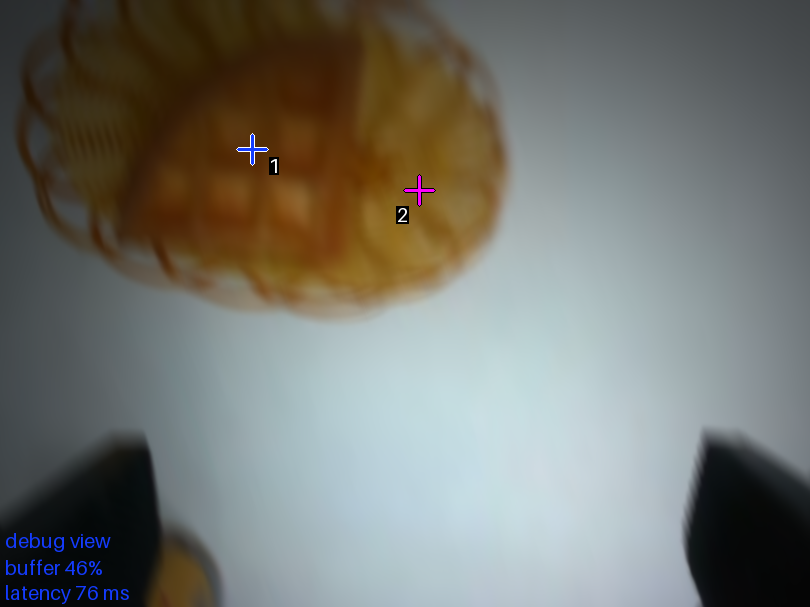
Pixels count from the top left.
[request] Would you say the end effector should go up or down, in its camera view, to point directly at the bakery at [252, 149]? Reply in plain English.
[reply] In my own camera frame, to point at the bakery at [252, 149] I have to go up.
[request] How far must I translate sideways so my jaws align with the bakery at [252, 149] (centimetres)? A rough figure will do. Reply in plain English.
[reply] The lateral offset of the bakery at [252, 149] from the gripper fingertips is 5 cm left.
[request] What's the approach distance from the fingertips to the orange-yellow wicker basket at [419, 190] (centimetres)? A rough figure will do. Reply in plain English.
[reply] The forward offset of the orange-yellow wicker basket at [419, 190] from the gripper's fingertips along the tool axis is 21 cm.
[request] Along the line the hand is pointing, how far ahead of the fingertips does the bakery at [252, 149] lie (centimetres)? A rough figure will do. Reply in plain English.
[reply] The fingertips would draw level with the bakery at [252, 149] after a forward move of 17 cm.
